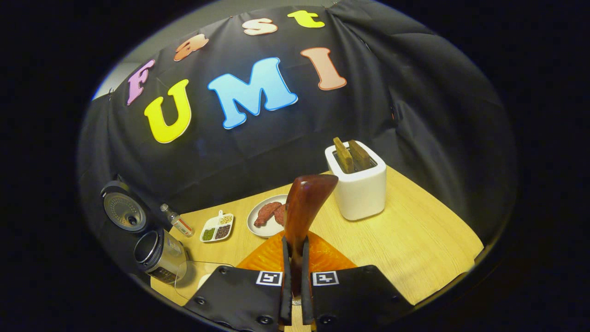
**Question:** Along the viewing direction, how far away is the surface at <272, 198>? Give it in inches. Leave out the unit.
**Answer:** 22.1

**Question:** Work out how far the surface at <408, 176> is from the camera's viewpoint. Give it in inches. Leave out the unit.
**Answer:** 26.5

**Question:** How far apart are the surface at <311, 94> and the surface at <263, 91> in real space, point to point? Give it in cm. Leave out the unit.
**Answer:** 21.9

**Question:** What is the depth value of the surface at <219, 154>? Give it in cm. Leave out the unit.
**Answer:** 64.1

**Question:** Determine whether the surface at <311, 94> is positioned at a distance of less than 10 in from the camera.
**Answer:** no

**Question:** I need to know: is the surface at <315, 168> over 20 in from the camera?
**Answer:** yes

